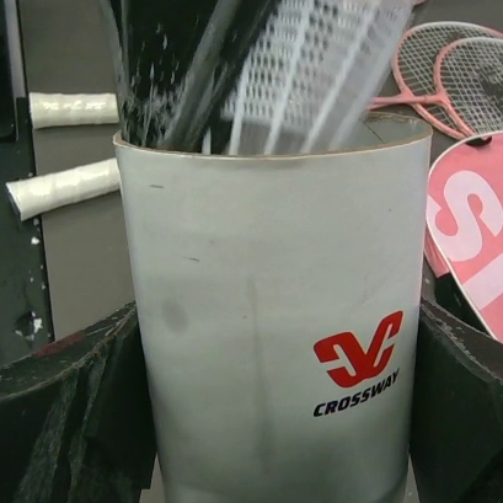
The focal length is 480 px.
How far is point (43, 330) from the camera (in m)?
0.343
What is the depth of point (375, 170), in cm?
7.9
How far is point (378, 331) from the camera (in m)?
0.088
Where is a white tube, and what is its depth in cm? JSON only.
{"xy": [35, 196], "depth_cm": 36.3}
